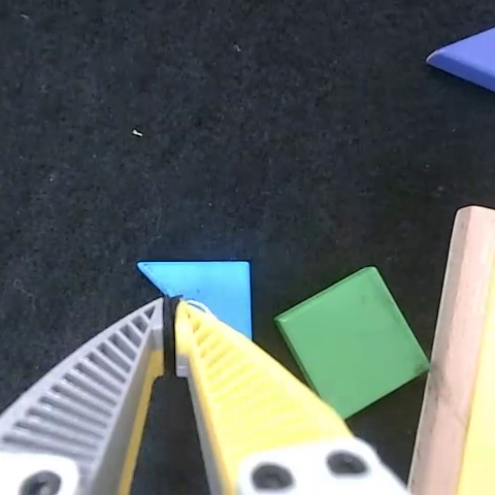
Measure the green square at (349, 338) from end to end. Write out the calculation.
Physical size ≈ 3.5 cm
Edges: (323, 291), (382, 396)
Size in pixels = √((382 - 323)² + (396 - 291)²) = 120 px
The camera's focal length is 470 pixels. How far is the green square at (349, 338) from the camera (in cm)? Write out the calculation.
Distance from the camera = focal length · physical size / size in pixels = 470 · 3.5 / 120 = 13.7 cm
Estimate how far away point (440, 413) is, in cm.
14.2
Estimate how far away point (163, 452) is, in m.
0.140
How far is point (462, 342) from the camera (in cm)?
14.5
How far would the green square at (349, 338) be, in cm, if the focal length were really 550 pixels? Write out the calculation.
Distance from the camera = focal length · physical size / size in pixels = 550 · 3.5 / 120 = 16.0 cm
